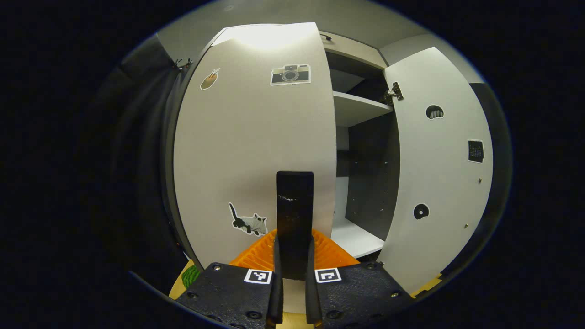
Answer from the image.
Do you think the surface at x=402, y=155 or the surface at x=361, y=95 is closer to the camera?
the surface at x=402, y=155

Do you think the surface at x=203, y=110 or the surface at x=316, y=219 is closer to the camera?
the surface at x=316, y=219

Tell me how far it is between the surface at x=330, y=169 and the surface at x=287, y=112. (Unit: cm)
8.7 centimetres

At what distance from the camera does the surface at x=330, y=169 appear? (Unit: cm)
15.2 centimetres

Depth reading at the surface at x=287, y=112? (Unit: cm)
15.7 centimetres

What depth does the camera see the surface at x=229, y=106 at? (Unit: cm)
17.1 centimetres

